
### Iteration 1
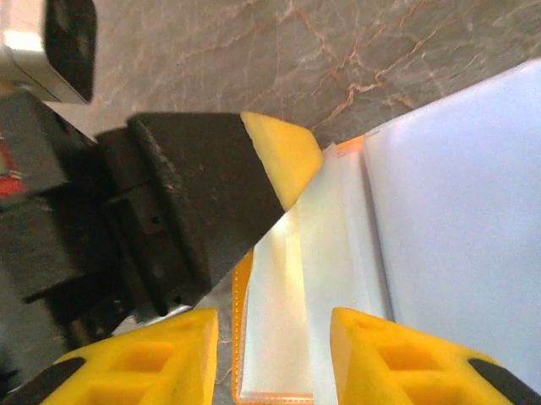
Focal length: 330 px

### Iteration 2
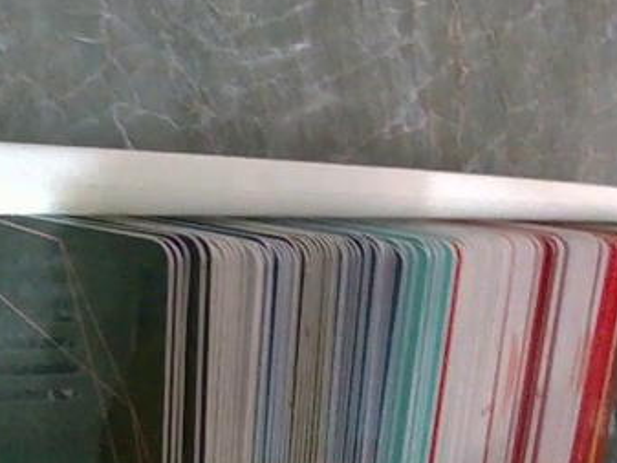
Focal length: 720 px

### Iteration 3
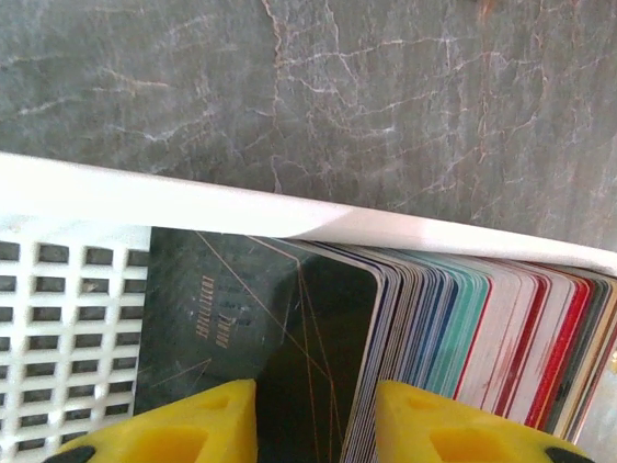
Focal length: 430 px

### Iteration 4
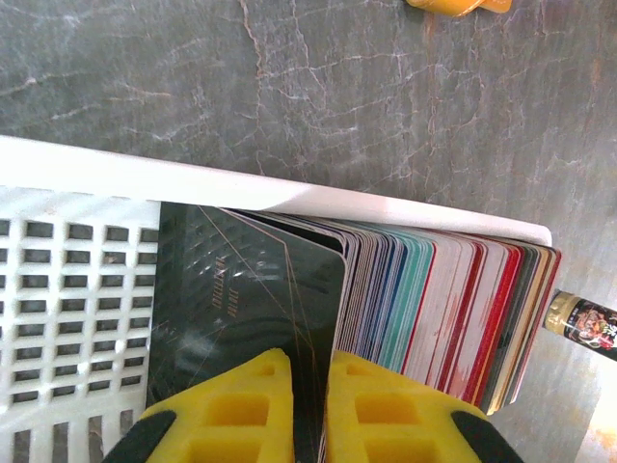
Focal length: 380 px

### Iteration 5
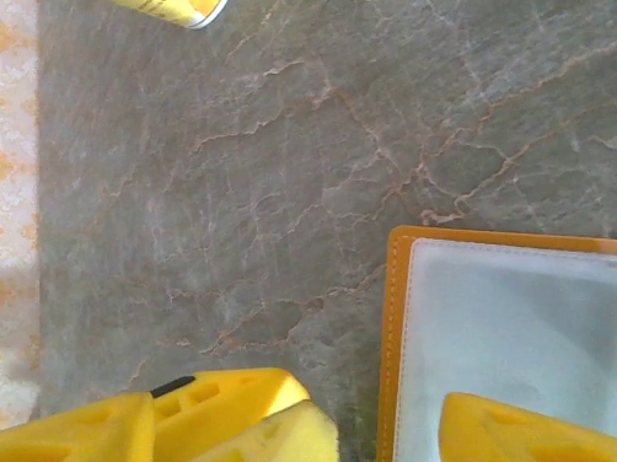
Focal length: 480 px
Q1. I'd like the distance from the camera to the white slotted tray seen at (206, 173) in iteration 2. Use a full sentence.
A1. The depth at the white slotted tray seen at (206, 173) in iteration 2 is 0.101 meters.

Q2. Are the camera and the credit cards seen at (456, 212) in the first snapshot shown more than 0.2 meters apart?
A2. No

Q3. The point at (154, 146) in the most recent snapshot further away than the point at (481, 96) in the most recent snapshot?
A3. Yes

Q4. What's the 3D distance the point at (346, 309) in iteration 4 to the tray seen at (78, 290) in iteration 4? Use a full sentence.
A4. Going straight from the point at (346, 309) in iteration 4 to the tray seen at (78, 290) in iteration 4 covers 0.078 meters.

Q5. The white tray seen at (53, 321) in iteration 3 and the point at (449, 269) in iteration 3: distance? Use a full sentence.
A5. The real-world distance between the white tray seen at (53, 321) in iteration 3 and the point at (449, 269) in iteration 3 is approximately 0.096 meters.

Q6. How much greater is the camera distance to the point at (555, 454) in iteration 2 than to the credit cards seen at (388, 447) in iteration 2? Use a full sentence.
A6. Relative to the credit cards seen at (388, 447) in iteration 2, the point at (555, 454) in iteration 2 is further back by 0.033 meters.

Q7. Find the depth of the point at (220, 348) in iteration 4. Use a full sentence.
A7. The camera sees the point at (220, 348) in iteration 4 at a depth of 0.104 meters.

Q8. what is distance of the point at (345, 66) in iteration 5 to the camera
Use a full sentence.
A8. The depth of the point at (345, 66) in iteration 5 is 0.175 meters.

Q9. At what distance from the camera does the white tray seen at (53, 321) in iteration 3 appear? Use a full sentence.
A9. Measured from the camera, the white tray seen at (53, 321) in iteration 3 is 0.103 meters away.

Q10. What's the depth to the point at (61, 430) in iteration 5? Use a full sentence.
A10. From where the picture was taken, the point at (61, 430) in iteration 5 is about 0.072 meters away.

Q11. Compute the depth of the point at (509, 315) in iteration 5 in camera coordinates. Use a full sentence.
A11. Along the camera's viewing axis, the point at (509, 315) in iteration 5 is 0.120 meters out.

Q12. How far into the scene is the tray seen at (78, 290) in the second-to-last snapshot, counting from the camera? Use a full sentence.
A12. From where the picture was taken, the tray seen at (78, 290) in the second-to-last snapshot is about 0.110 meters away.

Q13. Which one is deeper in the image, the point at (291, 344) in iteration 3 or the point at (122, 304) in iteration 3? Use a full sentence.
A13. Comparing the point at (291, 344) in iteration 3 and the point at (122, 304) in iteration 3, the more distant object is the point at (122, 304) in iteration 3.

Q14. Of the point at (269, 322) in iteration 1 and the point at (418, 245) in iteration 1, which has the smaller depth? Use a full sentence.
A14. Comparing how far the point at (269, 322) in iteration 1 and the point at (418, 245) in iteration 1 are from the camera, the nearer is the point at (418, 245) in iteration 1.

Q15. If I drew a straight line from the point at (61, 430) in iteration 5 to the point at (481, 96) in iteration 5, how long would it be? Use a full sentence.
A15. The point at (61, 430) in iteration 5 and the point at (481, 96) in iteration 5 are 0.129 meters apart.

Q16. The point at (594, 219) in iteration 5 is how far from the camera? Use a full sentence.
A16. As far as I can tell, the point at (594, 219) in iteration 5 is 0.117 meters from the camera.

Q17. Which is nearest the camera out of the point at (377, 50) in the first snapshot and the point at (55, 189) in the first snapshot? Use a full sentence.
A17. Of the point at (377, 50) in the first snapshot and the point at (55, 189) in the first snapshot, the lower depth value goes to the point at (55, 189) in the first snapshot.

